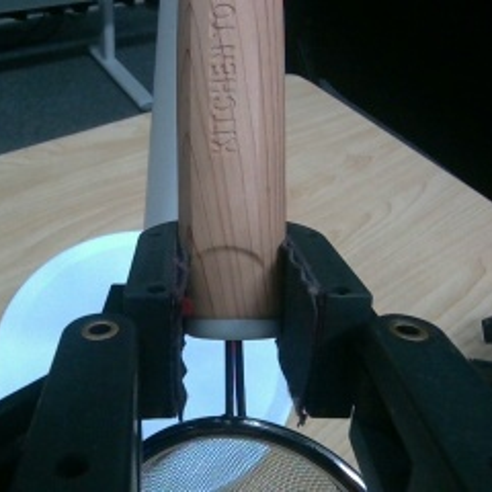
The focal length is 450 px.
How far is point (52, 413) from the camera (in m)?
0.056
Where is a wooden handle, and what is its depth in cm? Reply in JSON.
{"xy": [230, 29], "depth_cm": 9.6}
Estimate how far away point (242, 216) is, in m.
0.096
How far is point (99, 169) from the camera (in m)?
0.439
